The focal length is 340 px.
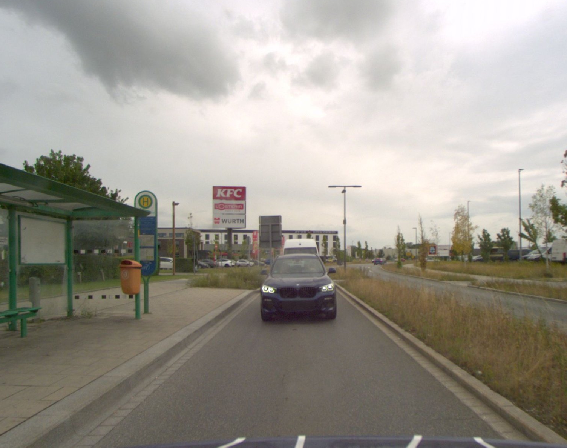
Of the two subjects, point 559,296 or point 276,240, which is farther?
point 276,240

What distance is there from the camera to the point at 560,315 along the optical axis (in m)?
9.16

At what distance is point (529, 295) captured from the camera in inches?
525

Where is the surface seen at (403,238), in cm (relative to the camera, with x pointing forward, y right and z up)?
(4050, 1460, -181)

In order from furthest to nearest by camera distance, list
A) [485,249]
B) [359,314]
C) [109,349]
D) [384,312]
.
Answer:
[485,249]
[359,314]
[384,312]
[109,349]

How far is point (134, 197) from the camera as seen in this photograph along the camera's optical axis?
844 centimetres

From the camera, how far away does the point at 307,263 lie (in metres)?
9.67

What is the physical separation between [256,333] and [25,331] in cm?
447

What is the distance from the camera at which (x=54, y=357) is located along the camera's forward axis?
5.16 meters

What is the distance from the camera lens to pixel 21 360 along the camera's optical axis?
16.2ft

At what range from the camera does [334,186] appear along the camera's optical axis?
26743 mm

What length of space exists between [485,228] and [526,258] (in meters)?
8.98

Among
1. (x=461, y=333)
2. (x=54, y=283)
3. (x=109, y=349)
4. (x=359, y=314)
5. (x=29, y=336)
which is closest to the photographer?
(x=461, y=333)

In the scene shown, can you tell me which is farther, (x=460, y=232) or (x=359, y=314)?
(x=460, y=232)

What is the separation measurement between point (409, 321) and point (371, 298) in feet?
11.1

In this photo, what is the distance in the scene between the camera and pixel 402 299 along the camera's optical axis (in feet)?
32.7

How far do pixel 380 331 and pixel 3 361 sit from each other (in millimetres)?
6590

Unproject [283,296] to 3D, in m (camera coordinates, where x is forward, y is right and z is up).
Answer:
(7.90, 0.03, -1.71)

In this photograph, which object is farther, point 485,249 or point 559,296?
point 485,249

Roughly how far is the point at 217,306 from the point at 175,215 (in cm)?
1869

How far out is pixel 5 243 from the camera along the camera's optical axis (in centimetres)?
624

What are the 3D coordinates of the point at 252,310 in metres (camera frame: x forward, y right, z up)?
(10.89, -0.96, -2.83)

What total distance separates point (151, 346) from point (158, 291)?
945cm
